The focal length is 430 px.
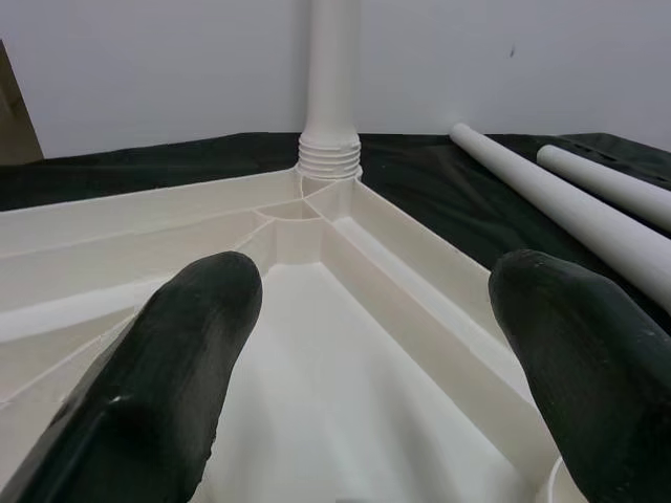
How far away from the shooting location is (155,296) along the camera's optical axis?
0.241 ft

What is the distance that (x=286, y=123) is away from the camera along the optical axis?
1.517 feet

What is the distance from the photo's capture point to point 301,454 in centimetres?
17.9

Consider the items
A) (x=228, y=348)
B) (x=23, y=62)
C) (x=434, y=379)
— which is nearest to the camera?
(x=228, y=348)

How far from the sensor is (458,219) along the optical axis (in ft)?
1.174

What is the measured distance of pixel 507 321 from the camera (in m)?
0.093

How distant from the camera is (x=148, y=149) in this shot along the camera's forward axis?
0.431 m

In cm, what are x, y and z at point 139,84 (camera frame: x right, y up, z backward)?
(-19.1, 15.9, -40.3)

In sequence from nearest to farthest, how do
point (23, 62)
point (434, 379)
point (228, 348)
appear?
point (228, 348) → point (434, 379) → point (23, 62)

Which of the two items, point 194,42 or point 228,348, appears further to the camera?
point 194,42

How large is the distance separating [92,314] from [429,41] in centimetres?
43.0

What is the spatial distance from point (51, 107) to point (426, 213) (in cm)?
35.7

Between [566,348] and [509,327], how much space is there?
2.2 cm

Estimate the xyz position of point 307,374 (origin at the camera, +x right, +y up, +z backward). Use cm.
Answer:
(-1.6, -6.2, -21.4)

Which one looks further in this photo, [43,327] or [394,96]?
[394,96]

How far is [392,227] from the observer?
30.8 cm

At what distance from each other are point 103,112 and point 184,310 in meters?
0.418

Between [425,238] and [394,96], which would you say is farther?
[394,96]

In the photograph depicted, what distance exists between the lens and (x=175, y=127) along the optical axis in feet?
1.413

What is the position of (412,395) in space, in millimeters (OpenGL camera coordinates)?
(36, -71, -209)

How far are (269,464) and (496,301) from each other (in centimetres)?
12.6

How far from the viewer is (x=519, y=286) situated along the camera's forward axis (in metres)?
0.087

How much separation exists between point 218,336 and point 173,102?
0.409 metres
